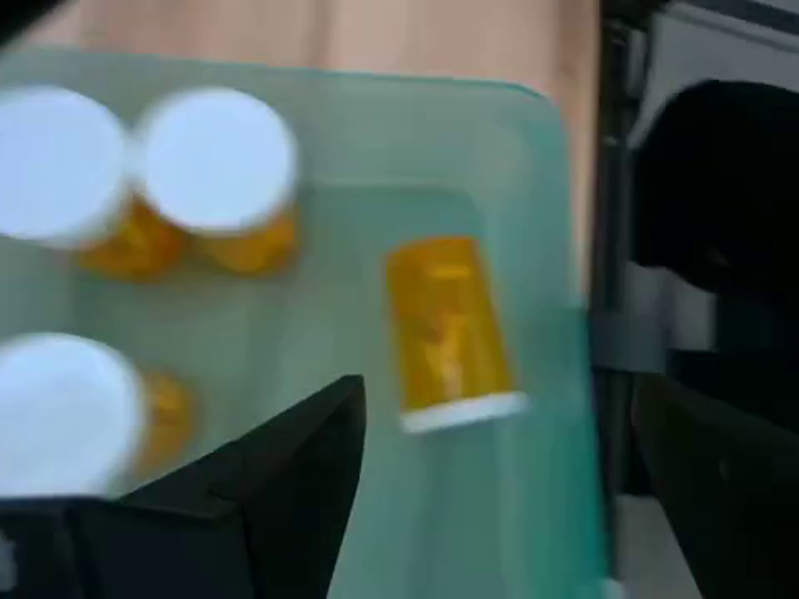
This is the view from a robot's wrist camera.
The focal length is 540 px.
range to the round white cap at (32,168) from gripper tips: 15.0 cm
